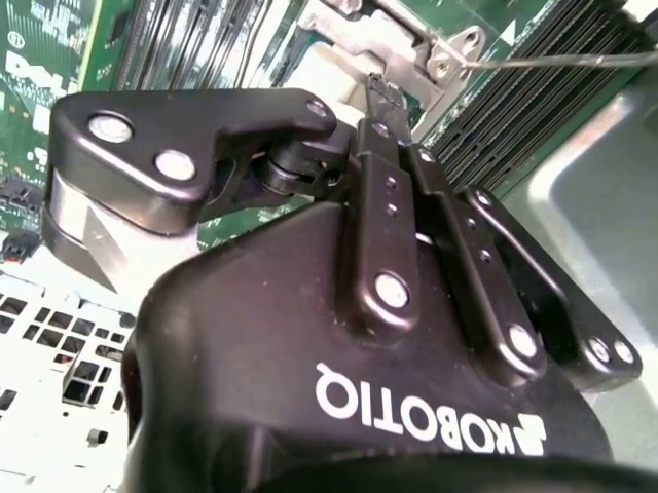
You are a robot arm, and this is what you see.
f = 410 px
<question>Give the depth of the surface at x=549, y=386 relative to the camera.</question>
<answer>Estimated at 2.9 in.</answer>
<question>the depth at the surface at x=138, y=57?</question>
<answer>Roughly 5.7 in from the viewpoint.</answer>
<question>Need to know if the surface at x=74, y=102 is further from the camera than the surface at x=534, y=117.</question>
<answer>no</answer>
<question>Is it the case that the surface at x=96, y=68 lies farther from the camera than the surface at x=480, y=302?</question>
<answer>yes</answer>
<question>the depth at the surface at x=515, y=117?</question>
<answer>Depth: 6.4 in.</answer>
